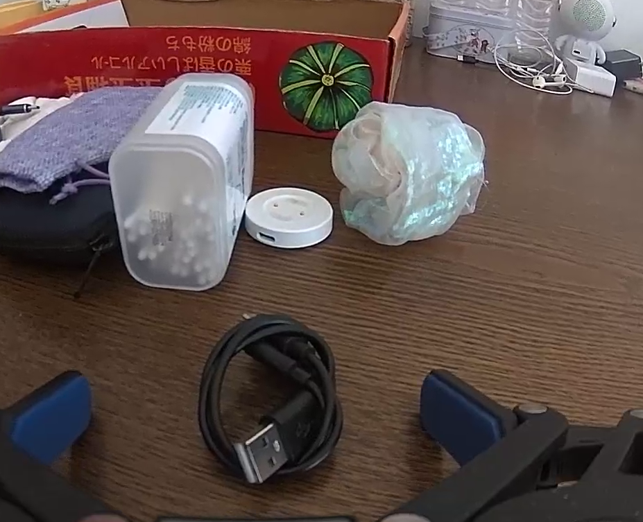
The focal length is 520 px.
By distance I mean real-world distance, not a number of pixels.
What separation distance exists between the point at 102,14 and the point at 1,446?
1.759 ft

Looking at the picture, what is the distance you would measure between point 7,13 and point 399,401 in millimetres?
576

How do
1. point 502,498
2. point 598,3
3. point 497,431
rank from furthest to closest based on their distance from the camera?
point 598,3 > point 497,431 > point 502,498

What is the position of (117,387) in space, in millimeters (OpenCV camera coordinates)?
(-65, 41, 155)

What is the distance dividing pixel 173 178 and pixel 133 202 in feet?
0.062

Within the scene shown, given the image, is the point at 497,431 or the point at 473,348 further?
the point at 473,348

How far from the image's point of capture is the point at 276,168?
0.293 metres

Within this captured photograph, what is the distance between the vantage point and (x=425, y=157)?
201mm

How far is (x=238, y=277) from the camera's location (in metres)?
0.207

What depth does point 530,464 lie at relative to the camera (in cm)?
7.4

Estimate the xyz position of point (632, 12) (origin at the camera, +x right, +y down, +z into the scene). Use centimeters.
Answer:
(47.3, -35.8, 59.6)

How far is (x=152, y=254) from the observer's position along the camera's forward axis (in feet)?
0.611

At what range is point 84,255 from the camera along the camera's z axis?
18.9cm

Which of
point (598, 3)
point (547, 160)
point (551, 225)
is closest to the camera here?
point (551, 225)

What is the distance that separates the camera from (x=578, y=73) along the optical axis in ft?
1.739

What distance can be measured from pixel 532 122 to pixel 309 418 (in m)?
0.368

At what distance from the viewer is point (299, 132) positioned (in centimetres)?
33.0

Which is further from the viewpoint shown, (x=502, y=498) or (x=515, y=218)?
(x=515, y=218)

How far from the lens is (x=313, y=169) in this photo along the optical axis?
29.3 centimetres

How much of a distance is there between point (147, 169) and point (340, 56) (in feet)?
0.568

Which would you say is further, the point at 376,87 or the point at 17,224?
the point at 376,87

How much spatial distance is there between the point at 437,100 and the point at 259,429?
1.233 feet

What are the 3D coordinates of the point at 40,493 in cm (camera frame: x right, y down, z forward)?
(-3.7, 3.2, 5.8)
